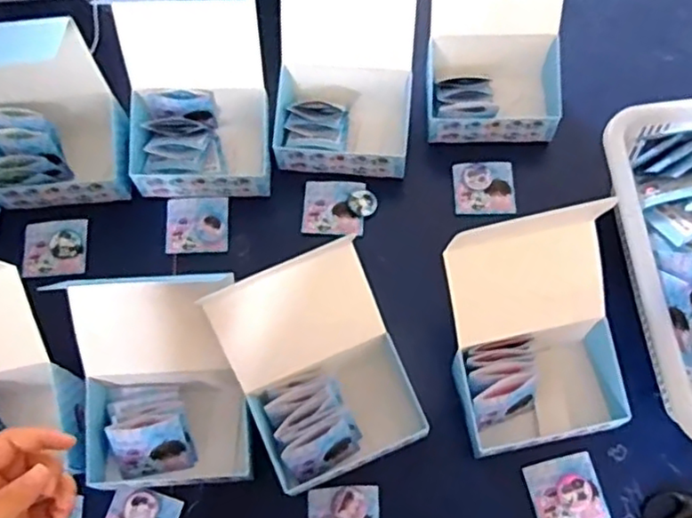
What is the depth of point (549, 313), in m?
0.518
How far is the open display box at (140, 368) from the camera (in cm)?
57.7
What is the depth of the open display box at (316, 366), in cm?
59.3
